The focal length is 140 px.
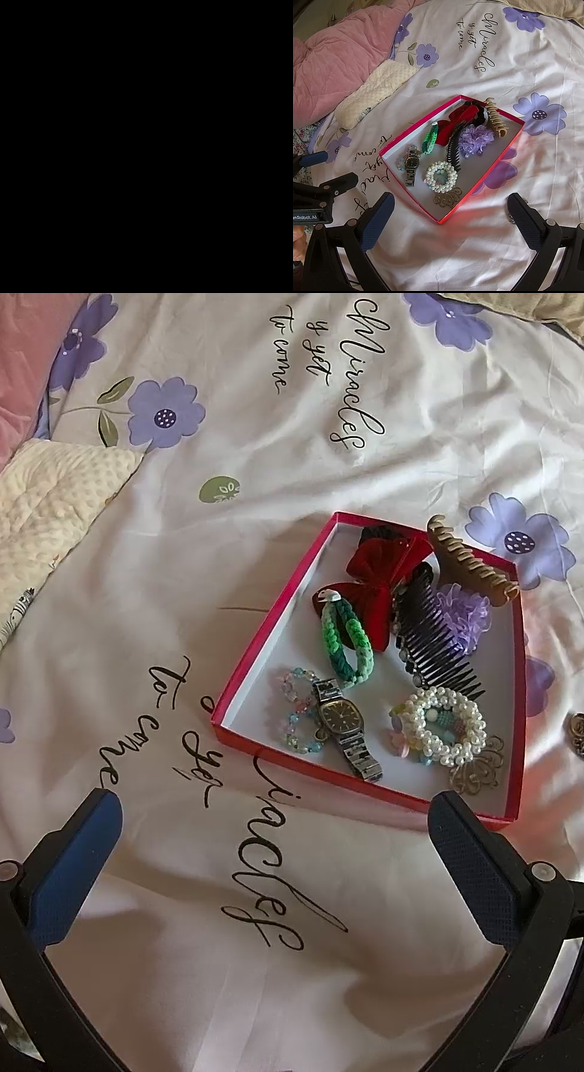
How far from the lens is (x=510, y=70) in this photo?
1.231 feet

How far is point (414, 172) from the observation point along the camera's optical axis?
0.271 metres

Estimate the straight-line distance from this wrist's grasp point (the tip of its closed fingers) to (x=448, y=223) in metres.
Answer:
0.104

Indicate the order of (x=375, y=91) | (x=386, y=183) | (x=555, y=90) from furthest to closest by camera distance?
1. (x=375, y=91)
2. (x=555, y=90)
3. (x=386, y=183)

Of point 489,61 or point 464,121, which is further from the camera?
point 489,61

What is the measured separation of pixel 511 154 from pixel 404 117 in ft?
1.069

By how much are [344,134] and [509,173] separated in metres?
0.557

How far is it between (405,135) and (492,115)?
21.1 centimetres

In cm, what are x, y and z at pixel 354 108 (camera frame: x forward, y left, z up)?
(46.9, 34.0, 15.2)

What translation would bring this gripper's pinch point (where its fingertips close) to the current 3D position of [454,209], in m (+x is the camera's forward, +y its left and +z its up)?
(0.070, -0.013, -0.054)

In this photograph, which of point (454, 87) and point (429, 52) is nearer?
point (454, 87)

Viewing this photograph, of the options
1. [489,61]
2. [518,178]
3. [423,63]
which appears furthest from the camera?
[423,63]

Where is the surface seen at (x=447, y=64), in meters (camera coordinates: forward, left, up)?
(0.521, -0.034, 0.346)

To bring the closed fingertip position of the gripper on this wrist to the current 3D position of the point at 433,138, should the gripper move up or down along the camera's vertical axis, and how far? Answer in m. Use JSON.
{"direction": "up", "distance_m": 0.059}

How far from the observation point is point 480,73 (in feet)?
1.413

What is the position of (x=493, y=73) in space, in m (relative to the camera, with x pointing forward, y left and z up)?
(0.408, -0.185, 0.254)

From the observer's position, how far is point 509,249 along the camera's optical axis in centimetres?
13.4

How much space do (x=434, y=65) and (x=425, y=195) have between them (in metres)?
0.575

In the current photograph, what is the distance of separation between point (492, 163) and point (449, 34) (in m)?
0.535

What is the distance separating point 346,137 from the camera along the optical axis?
0.437 m

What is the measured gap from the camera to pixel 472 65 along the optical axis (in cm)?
45.0

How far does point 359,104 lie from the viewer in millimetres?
483

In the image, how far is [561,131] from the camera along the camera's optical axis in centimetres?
24.4

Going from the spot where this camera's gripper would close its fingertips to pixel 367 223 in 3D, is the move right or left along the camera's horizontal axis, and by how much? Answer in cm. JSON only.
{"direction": "left", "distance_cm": 5.4}

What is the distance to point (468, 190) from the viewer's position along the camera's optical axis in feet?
0.737

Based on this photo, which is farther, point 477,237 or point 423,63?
point 423,63

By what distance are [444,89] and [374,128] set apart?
0.901 ft
